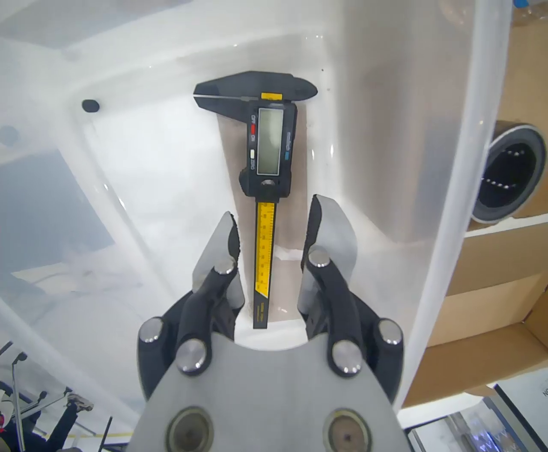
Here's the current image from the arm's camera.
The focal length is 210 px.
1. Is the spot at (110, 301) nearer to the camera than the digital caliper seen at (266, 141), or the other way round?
The digital caliper seen at (266, 141) is closer to the camera.
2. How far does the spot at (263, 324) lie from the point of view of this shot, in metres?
Estimated at 0.204 metres.
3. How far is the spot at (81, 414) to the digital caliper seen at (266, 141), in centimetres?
The distance is about 302.1 centimetres.
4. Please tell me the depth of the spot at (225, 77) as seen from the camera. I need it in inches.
Estimated at 4.6 inches.
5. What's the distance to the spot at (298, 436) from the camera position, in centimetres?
Around 4.3 centimetres.
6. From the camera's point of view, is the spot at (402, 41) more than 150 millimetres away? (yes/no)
No.
